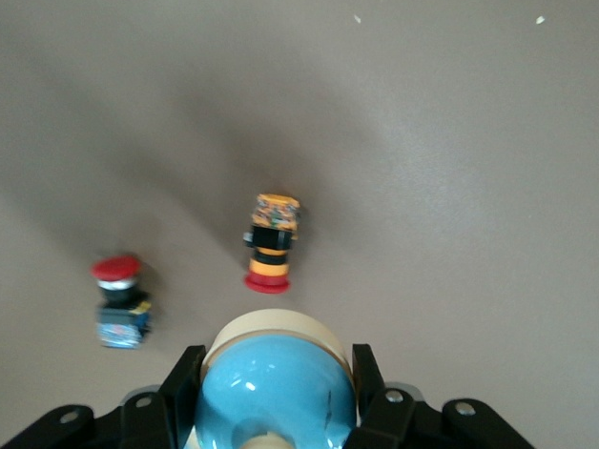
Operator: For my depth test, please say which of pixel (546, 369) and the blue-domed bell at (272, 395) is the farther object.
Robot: pixel (546, 369)
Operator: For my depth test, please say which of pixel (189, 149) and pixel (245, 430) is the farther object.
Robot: pixel (189, 149)
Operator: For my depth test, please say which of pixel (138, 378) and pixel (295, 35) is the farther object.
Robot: pixel (138, 378)
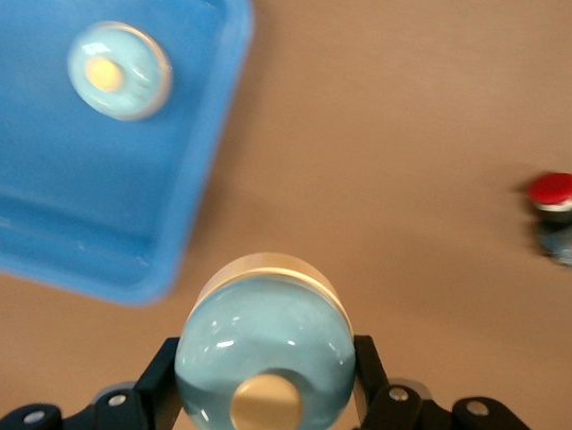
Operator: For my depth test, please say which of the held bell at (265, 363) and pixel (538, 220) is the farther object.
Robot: pixel (538, 220)
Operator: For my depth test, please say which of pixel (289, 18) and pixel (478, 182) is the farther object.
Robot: pixel (478, 182)
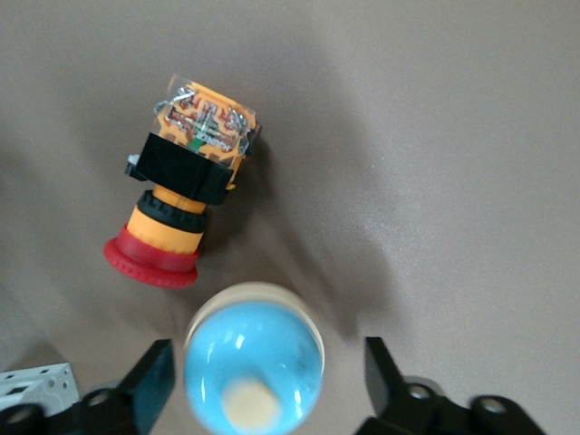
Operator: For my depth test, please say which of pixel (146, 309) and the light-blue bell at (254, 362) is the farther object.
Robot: pixel (146, 309)
